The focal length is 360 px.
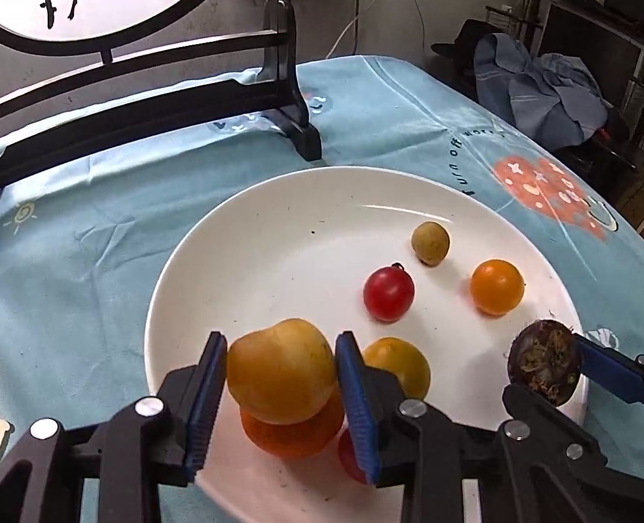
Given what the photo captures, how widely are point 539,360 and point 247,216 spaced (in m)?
0.193

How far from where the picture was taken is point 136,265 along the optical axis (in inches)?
8.83

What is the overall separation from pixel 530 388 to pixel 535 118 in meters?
0.919

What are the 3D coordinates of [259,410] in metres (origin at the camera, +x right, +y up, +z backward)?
(-0.021, -0.052, -0.114)

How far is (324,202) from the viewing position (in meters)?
0.262

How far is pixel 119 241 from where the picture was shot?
234mm

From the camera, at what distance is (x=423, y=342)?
20.5cm

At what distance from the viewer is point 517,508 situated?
4.8 centimetres

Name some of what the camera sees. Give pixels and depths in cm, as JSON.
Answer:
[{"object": "white plate", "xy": [255, 253], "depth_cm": 23.1}, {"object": "yellow-orange fruit", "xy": [282, 371], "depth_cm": 11.1}, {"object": "orange", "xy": [292, 433], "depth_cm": 13.2}]

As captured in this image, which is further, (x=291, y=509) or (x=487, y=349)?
(x=487, y=349)

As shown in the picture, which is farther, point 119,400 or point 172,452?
point 119,400

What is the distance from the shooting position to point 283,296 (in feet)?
0.717

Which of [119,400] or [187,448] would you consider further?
[119,400]

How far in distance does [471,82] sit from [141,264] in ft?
3.471

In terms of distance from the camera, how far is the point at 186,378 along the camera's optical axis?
9.2 centimetres

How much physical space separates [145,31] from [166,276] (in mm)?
218

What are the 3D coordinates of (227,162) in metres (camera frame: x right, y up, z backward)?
(-0.086, 0.091, -0.313)

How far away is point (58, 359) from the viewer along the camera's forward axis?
0.550 feet
